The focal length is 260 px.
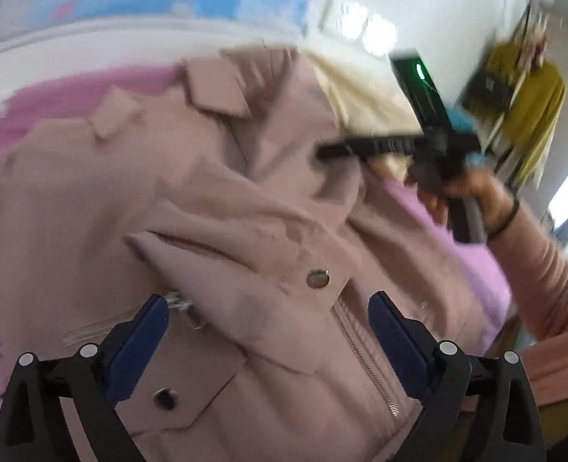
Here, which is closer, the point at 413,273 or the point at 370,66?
the point at 413,273

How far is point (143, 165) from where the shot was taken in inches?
9.40

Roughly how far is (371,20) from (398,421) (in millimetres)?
665

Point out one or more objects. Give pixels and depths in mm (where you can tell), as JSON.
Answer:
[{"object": "dusty pink jacket", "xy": [109, 205], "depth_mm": 205}, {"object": "pink floral sheet", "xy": [58, 96]}]

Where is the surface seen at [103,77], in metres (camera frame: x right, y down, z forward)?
(-0.268, -0.231, 0.265)

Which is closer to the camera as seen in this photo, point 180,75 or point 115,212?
point 115,212

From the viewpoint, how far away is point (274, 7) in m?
0.310

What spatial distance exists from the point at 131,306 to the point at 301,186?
0.632ft

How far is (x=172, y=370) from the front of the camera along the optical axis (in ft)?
0.464

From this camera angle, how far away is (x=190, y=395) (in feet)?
0.447

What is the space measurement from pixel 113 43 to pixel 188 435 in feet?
1.494

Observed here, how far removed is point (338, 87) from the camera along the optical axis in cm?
38.9

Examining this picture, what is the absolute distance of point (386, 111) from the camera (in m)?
0.395

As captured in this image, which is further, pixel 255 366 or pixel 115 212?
pixel 115 212

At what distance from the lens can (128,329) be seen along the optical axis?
0.244ft

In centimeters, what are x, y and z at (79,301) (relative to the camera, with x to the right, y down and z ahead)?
(-15.4, 5.5, 14.5)

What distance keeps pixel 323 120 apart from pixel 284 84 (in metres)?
0.074

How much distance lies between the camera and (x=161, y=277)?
0.600 feet
